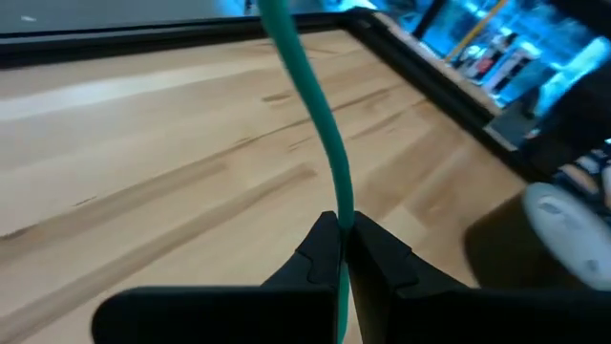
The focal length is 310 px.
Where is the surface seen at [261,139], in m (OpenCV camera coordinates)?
(-0.045, -0.033, 0.293)

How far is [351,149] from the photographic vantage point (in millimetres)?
333

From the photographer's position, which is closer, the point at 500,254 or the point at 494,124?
the point at 500,254

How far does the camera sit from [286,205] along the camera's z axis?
25.7 cm

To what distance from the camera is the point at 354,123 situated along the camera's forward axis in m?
0.37

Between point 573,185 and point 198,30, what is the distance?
0.54 m

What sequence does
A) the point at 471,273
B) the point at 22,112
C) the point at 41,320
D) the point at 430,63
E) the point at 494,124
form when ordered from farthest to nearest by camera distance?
the point at 430,63, the point at 494,124, the point at 471,273, the point at 22,112, the point at 41,320

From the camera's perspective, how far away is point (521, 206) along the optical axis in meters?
0.26

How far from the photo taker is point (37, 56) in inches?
9.94

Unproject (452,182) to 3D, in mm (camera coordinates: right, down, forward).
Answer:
(171, 9, 364)

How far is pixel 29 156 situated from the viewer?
8.05 inches

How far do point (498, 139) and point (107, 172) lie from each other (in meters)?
0.47

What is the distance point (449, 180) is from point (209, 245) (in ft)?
0.93

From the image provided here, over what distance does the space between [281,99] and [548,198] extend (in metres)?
0.28

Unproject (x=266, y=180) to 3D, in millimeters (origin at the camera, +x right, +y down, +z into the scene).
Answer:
(-36, 4, 265)

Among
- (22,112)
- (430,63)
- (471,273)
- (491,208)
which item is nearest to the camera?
(22,112)

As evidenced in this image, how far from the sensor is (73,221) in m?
0.19

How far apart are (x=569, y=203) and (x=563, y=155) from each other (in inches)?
5.70

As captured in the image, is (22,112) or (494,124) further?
(494,124)

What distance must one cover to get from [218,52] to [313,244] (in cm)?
33.5

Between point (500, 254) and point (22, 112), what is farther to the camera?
point (500, 254)

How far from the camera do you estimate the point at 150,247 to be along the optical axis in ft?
0.64

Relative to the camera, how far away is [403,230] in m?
0.29
